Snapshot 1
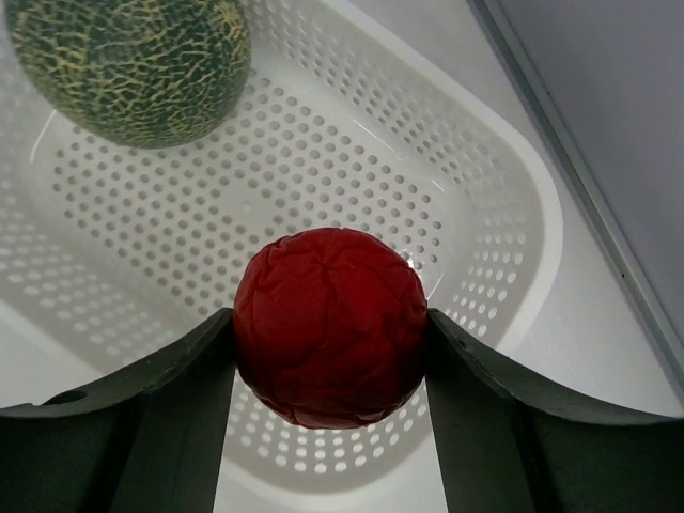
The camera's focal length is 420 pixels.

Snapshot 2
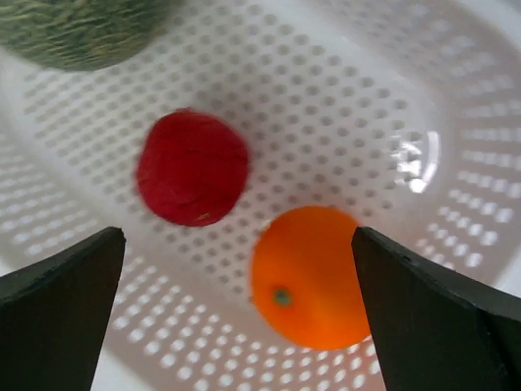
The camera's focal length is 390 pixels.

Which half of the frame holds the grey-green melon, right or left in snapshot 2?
Left

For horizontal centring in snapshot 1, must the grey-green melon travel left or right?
Right

